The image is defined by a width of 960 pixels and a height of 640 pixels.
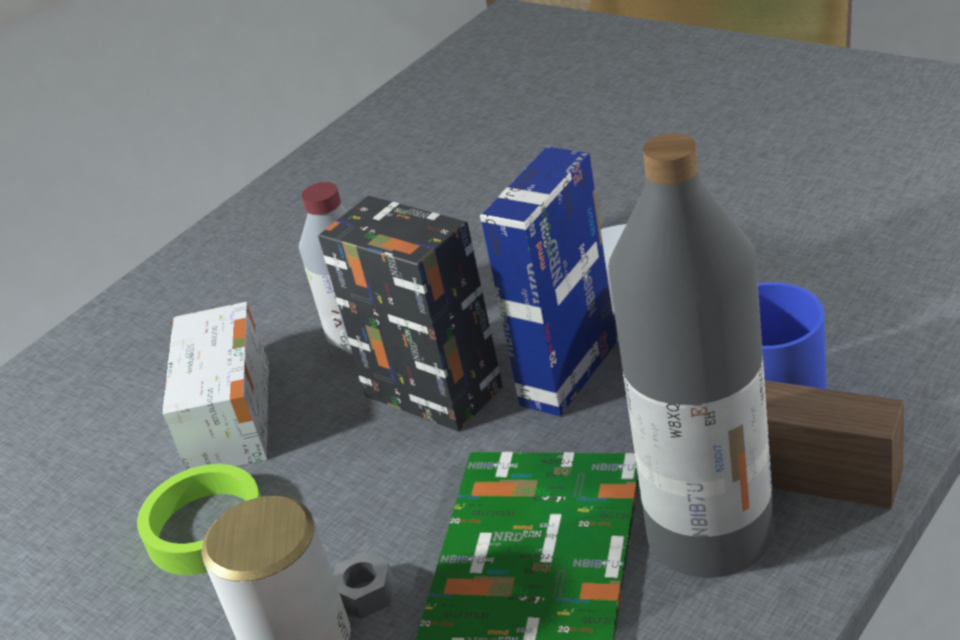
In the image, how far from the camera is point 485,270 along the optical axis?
1.27 meters

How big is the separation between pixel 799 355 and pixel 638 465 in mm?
156

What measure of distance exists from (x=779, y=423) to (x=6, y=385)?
70.9 centimetres

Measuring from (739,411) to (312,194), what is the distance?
0.43m

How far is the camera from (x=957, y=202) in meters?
1.22

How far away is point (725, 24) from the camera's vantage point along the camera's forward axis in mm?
2206

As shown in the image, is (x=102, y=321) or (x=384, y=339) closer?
(x=384, y=339)

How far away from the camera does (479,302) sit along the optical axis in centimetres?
106.9

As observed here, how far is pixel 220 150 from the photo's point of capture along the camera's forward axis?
3.17 metres

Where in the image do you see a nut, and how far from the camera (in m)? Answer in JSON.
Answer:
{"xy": [360, 574], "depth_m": 0.975}

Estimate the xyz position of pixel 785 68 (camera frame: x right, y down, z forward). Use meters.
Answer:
(0.327, -0.269, 1.472)

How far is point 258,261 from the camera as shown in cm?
134.7

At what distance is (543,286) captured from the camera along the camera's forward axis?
3.341ft

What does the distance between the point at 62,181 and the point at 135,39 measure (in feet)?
2.46

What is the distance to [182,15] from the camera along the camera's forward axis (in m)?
3.86

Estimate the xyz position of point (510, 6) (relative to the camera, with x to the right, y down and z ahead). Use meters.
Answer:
(0.038, -0.393, 1.721)

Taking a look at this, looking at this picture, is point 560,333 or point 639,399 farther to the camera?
point 560,333

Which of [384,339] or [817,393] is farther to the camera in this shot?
[384,339]

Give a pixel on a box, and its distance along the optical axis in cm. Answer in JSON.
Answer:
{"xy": [413, 310], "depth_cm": 103.2}
